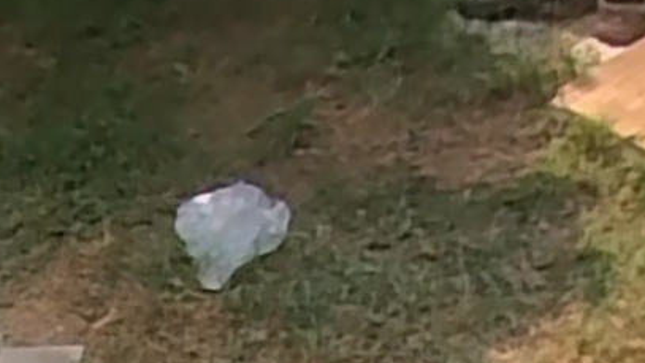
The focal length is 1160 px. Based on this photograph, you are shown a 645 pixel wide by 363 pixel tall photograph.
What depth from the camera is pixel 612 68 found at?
2.03 metres

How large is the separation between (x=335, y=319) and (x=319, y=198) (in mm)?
256

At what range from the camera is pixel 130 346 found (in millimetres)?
1817

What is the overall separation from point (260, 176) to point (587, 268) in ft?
1.92

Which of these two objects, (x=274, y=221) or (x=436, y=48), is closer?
(x=274, y=221)

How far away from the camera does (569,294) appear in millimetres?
1805

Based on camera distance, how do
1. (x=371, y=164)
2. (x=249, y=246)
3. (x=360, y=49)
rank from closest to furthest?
1. (x=249, y=246)
2. (x=371, y=164)
3. (x=360, y=49)

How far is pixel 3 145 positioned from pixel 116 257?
0.43 m

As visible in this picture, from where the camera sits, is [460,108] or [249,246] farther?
[460,108]

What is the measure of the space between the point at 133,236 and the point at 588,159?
0.79 m

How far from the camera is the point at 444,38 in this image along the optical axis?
2.26m

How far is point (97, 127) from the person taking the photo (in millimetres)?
2192

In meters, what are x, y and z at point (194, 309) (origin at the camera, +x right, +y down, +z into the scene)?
(-0.208, 0.208, 1.860)

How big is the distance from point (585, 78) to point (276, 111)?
0.58m

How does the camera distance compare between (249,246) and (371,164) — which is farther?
(371,164)

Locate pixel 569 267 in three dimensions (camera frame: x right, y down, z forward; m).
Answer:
(0.387, 0.135, 1.850)

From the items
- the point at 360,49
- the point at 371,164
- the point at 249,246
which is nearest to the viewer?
the point at 249,246

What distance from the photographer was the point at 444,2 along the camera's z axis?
7.473 ft

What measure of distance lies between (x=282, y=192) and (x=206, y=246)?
187mm

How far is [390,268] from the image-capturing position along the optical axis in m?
1.90

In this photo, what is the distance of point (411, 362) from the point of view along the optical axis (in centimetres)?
175.8

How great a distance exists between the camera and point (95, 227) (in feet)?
6.66

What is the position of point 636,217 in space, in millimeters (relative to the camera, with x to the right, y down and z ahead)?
(495, 59, 1875)
